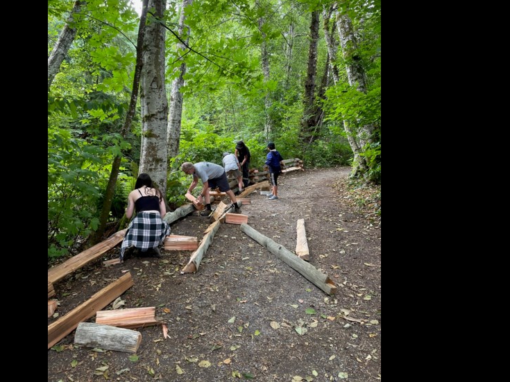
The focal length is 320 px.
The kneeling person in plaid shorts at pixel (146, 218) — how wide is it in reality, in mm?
599
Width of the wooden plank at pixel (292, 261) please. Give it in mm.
170
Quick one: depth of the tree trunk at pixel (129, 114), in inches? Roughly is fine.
174
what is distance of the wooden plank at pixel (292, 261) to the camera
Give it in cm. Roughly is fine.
445
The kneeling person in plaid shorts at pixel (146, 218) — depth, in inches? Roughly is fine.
180
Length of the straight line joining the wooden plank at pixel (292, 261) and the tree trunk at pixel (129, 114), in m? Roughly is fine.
3.03
